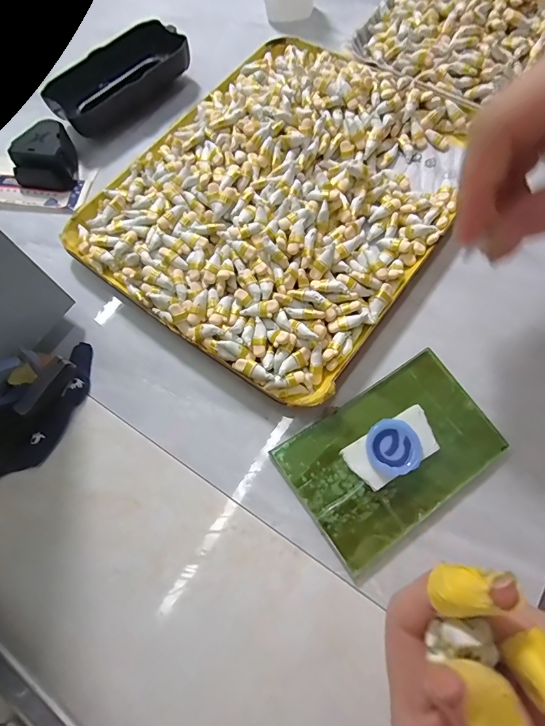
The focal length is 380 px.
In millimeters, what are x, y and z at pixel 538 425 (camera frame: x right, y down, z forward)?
(139, 33, 199)

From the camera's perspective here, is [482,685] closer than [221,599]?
Yes

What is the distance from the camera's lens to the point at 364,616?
17.4 centimetres

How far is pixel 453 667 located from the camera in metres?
0.102

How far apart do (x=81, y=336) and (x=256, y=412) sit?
0.119 meters

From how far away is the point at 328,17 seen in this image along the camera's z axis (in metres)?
0.325

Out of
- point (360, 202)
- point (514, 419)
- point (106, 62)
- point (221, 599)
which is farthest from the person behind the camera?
point (106, 62)

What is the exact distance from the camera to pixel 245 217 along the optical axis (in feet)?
0.740

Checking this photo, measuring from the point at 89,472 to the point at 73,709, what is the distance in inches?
3.86

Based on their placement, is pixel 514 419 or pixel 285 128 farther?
pixel 285 128

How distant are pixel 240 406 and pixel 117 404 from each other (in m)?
0.071

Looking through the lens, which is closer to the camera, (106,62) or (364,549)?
(364,549)

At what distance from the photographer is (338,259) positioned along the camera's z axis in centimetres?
21.8

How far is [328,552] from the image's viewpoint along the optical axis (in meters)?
0.184

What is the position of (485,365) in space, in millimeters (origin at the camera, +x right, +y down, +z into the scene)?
(120, 2, 214)

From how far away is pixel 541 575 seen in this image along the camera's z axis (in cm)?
17.3

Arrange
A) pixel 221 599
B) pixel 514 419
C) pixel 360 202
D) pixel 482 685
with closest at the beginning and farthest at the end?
pixel 482 685 → pixel 221 599 → pixel 514 419 → pixel 360 202

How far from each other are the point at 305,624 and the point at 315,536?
38 mm

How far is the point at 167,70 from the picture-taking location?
0.954ft

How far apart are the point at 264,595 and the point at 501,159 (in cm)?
20.6

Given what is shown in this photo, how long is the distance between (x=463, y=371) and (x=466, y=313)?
0.035 m

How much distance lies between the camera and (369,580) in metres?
0.179

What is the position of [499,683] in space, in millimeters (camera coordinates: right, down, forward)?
(60, 85, 101)
